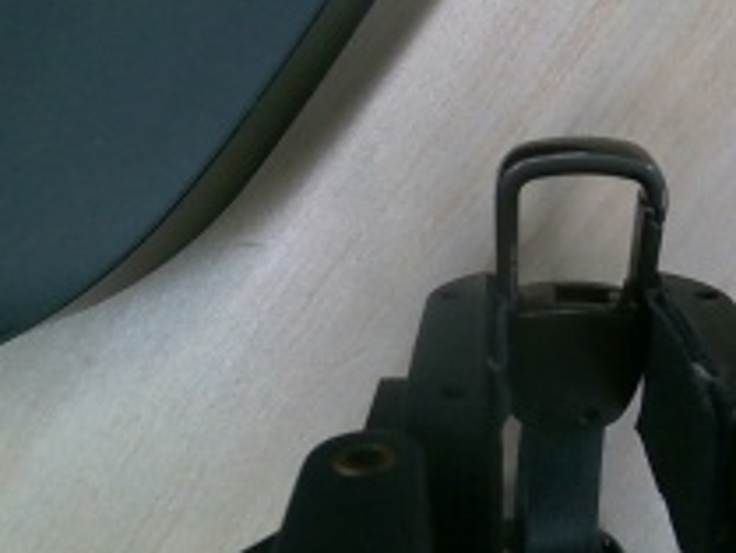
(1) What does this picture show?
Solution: A dark gripper with a squared metal loop at its end is held over a pale, wood-like surface, with part of a dark blue-grey object with a curved edge at the upper left.
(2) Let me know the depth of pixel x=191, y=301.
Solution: 0.132 meters
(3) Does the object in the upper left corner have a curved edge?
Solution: Yes, its edge is curved.
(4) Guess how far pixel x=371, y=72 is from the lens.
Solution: 0.125 meters
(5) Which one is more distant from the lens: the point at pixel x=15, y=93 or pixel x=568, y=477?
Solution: The point at pixel x=15, y=93
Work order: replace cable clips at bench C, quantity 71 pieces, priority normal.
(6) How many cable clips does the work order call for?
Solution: 71 pieces
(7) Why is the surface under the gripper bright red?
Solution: It isn't red; the surface is a pale, whitish beige.
